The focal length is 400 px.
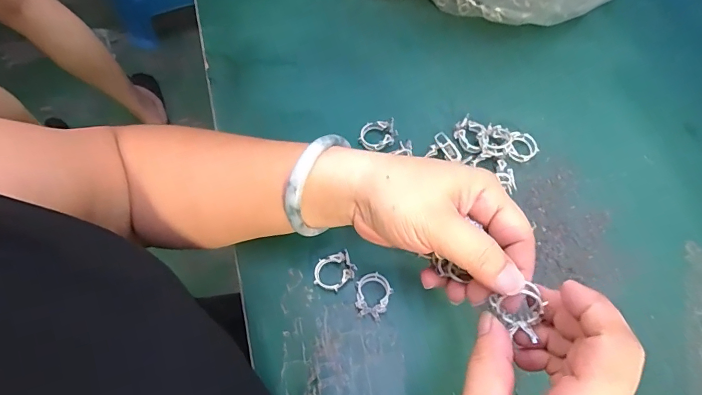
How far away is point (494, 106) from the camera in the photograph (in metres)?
0.370

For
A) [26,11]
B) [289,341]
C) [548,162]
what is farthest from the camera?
[26,11]

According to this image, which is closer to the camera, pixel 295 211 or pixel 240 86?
pixel 295 211

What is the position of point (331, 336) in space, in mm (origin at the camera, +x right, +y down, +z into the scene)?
(-14, 101, 293)

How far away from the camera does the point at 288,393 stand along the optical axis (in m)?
0.278

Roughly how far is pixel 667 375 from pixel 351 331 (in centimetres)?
22.5

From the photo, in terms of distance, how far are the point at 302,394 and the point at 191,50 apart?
4.207ft

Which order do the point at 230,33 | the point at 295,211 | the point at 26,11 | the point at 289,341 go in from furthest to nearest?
1. the point at 26,11
2. the point at 230,33
3. the point at 289,341
4. the point at 295,211

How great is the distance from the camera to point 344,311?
30.0cm

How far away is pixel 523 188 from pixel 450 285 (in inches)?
5.44

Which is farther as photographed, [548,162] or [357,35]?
[357,35]

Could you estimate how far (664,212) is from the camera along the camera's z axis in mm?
330

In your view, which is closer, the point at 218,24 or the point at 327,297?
the point at 327,297

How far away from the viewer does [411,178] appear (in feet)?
0.722

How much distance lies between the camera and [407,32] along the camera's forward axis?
40.0 centimetres

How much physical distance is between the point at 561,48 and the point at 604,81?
0.050 metres

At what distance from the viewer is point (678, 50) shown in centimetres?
38.9

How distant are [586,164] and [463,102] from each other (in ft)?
0.390

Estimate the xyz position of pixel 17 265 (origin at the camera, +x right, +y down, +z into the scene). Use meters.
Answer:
(-0.136, 0.028, 0.165)

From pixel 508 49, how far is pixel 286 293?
308 millimetres

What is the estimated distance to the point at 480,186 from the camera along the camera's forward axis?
0.727 ft

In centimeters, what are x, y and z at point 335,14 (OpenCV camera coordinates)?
(-1.6, -18.5, 40.8)

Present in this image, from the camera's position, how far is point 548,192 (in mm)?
338
